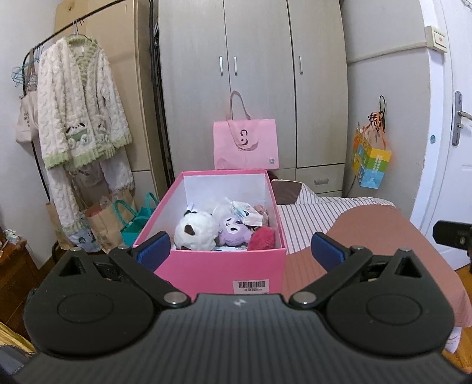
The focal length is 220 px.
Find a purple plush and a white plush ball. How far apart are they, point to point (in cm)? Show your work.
Purple plush: at (235, 234), depth ~ 41.0 cm
White plush ball: at (197, 229), depth ~ 34.1 cm
Offset across the image ~ 6.3 cm
Depth offset = 41.0 - 34.1 = 6.9 cm
Straight-line distance = sqrt(offset across the image**2 + depth offset**2) = sqrt(6.3**2 + 6.9**2) = 9.3 cm
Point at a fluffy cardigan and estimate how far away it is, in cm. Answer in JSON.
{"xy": [82, 125], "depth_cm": 79.6}
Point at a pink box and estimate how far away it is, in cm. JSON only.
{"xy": [243, 272], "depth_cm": 26.7}
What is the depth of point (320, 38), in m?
0.979
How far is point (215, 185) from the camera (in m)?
0.525
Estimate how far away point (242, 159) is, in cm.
105.6
